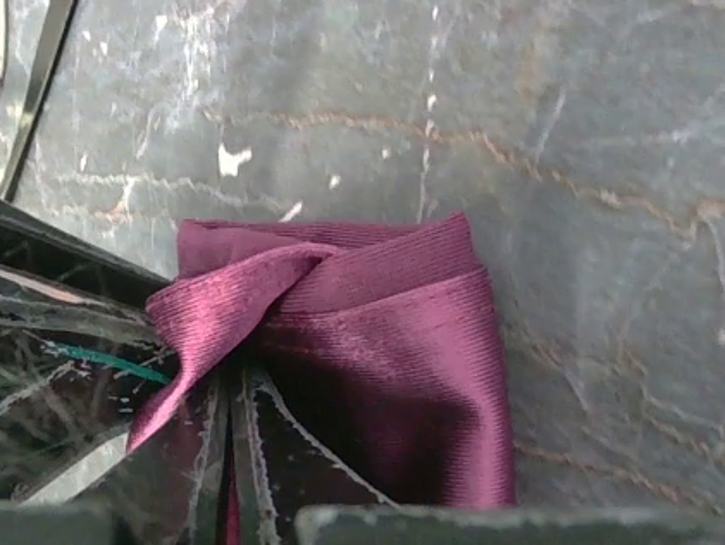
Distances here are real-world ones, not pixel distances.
- Give an estimate of the distance between the point at (452, 392) and the point at (126, 102). Reply in plain English.
- In the real scene, the point at (452, 392) and the point at (126, 102) are separated by 12 cm, point to point.
- What's the camera's distance to the point at (262, 285)? Reply in plain English.
- The z-distance from the camera to the point at (262, 285) is 13 cm.
- What's the additional depth of the point at (126, 102) compared with the point at (219, 509)? Reply in plain English.
- In this image, the point at (126, 102) is behind the point at (219, 509) by roughly 11 cm.
- Estimate how far from the lens the point at (131, 112) is. Reply in plain English.
- Seen from the camera, the point at (131, 112) lies at a depth of 19 cm.
